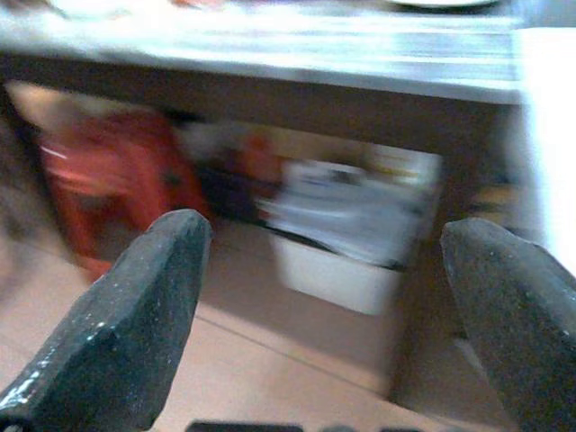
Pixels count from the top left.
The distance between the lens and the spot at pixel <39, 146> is 92.0 cm.
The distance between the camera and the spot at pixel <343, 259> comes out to 86.3 cm.
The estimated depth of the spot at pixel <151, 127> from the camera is 92.5 cm.
